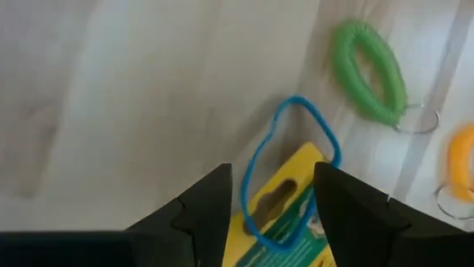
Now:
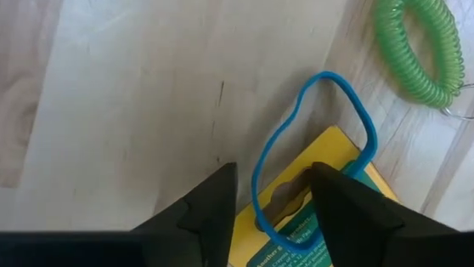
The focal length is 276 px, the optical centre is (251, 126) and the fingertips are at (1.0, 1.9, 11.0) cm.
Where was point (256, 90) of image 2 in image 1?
[239, 110]
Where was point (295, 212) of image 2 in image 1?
[276, 217]
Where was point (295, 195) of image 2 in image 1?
[276, 202]
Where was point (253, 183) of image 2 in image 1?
[242, 193]
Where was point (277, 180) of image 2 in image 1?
[261, 191]
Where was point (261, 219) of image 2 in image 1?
[249, 224]
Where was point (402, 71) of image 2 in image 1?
[358, 96]
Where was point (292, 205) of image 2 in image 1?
[274, 211]
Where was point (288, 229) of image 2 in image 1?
[271, 231]
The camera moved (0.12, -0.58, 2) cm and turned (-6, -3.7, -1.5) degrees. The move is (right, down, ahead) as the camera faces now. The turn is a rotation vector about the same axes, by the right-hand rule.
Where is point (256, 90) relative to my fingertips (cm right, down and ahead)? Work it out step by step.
In image 1: (239, 110)
Lens distortion: small
With the camera's turn undone = (239, 110) rotated by (6, 3.7, 1.5) degrees = (258, 81)
Disparity in y = 81 - 90 = -9 px, too small to triangulate
Estimated depth ≈ 10.1 cm
Right of the camera = (x - centre x) × depth / focal length = (256 - 251) × 10.1 / 276 = 0.2 cm
Down from the camera = (y - centre y) × depth / focal length = (90 - 126) × 10.1 / 276 = -1.3 cm
From the fingertips = (right, down, depth) - fingertips = (0.2, -1.3, 10.1) - (1.0, 1.9, 11.0) = (-0.8, -3.2, -0.9) cm
If I closed now, would that point be between the fingertips? no
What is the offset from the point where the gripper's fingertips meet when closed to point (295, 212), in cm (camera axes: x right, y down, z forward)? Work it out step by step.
In image 1: (276, 217)
Lens distortion: small
With the camera's turn undone = (276, 217) rotated by (6, 3.7, 1.5) degrees = (291, 187)
Disparity in y = 187 - 212 = -25 px
Pixels from centre = 187 - 126 = 61 px
Depth = (focal length × move down - pixels from centre × move ahead) / disparity = (276 × (-0.58) - 61 × 2) / (-25) = (-160.08 - 122) / (-25) = -282.08 / (-25) = 11.3 cm
Right of the camera = (x - centre x) × depth / focal length = (295 - 251) × 11.3 / 276 = 1.8 cm
Down from the camera = (y - centre y) × depth / focal length = (212 - 126) × 11.3 / 276 = 3.5 cm
From the fingertips = (right, down, depth) - fingertips = (1.8, 3.5, 11.3) - (1.0, 1.9, 11.0) = (0.8, 1.6, 0.3) cm
If I closed now, would that point be between the fingertips? maybe
